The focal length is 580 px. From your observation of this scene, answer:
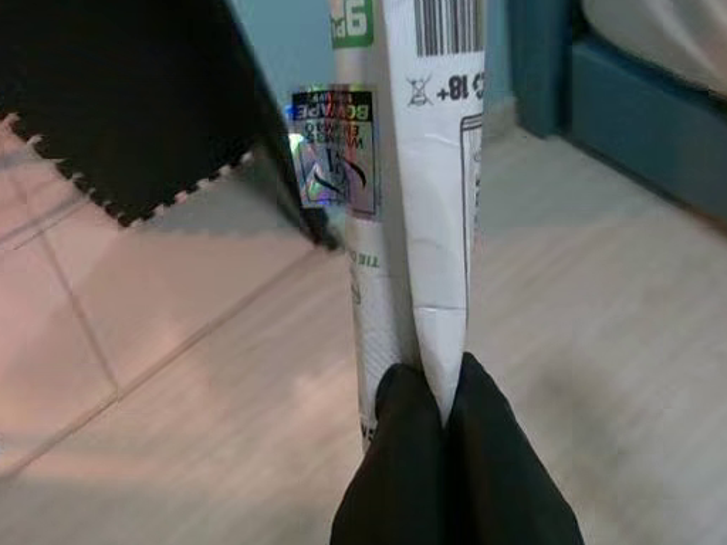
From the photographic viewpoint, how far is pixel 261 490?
2.642ft

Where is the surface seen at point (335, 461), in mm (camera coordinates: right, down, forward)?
(-39, 267, 804)

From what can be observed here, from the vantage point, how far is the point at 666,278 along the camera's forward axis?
0.836 meters

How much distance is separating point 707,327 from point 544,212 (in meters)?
0.304

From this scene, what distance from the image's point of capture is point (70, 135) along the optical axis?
894 millimetres

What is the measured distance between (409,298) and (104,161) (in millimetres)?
988

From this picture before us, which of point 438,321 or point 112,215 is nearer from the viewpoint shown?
point 438,321

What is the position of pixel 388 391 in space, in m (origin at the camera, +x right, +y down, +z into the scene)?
(0.004, 0.019, 0.090)

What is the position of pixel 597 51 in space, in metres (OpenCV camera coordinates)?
(0.337, -0.318, 0.823)

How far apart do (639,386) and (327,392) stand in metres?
0.445

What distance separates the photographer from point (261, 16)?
0.686 m

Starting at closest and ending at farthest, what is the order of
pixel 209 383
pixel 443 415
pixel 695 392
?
1. pixel 443 415
2. pixel 695 392
3. pixel 209 383

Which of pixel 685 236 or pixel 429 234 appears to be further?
pixel 685 236

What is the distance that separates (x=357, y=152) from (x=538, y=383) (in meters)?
0.767

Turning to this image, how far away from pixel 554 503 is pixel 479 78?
0.190 feet

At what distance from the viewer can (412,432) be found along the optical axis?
75 millimetres

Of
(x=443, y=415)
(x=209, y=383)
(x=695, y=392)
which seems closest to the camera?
(x=443, y=415)

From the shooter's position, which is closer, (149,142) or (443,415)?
(443,415)

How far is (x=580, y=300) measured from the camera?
33.57 inches

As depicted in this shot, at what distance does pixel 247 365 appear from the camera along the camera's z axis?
0.926m

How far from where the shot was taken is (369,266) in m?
0.102

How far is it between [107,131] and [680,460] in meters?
0.940

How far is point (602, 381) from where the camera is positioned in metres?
0.783
